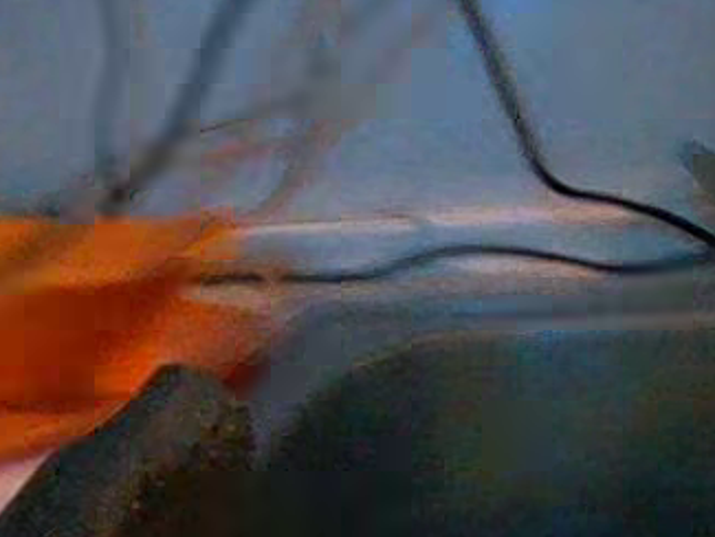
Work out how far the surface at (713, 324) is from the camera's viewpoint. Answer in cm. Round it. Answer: 43 centimeters
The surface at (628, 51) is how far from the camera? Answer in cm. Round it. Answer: 49 centimeters
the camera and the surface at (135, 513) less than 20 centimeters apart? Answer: Yes
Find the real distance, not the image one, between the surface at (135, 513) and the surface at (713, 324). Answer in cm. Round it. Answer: 41 centimeters
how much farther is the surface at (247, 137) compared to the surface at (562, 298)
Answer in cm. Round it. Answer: 7 centimeters
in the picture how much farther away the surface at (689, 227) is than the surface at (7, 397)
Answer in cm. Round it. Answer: 10 centimeters
